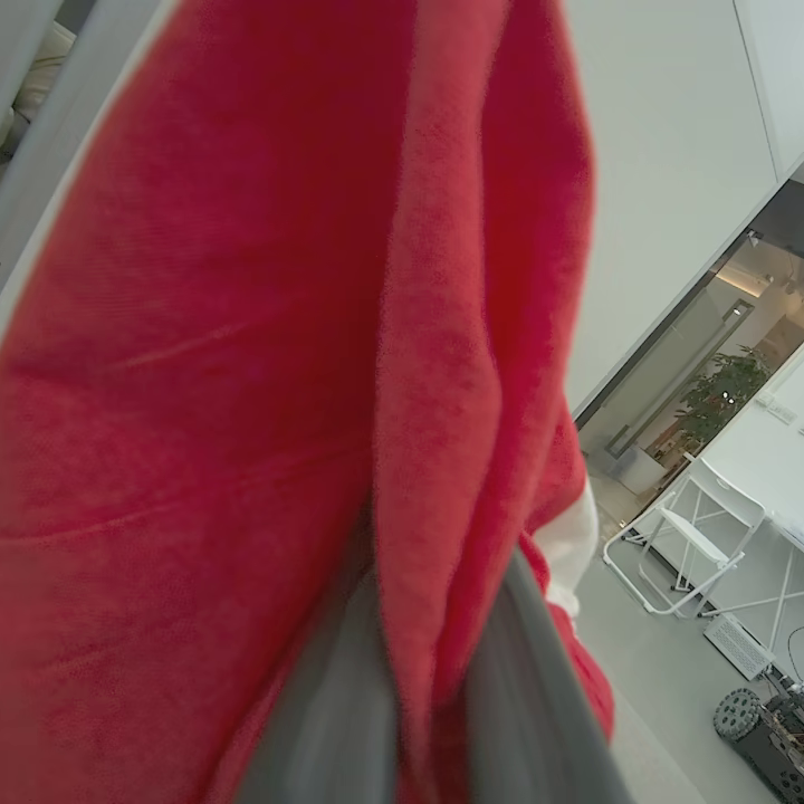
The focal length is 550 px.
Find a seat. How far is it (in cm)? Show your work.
Position in the image: (701, 481)
Edges: (651, 505), (723, 576)
Size in the image = sqrt((723 - 651)**2 + (576 - 505)**2) = 101 px
True size ~ 53.6 cm
Distance from the camera = focal length * true size / size in the image = 550 * 53.6 / 101 = 291.9 cm
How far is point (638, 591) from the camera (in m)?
2.956
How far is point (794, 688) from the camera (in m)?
2.015
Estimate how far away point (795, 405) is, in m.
3.112
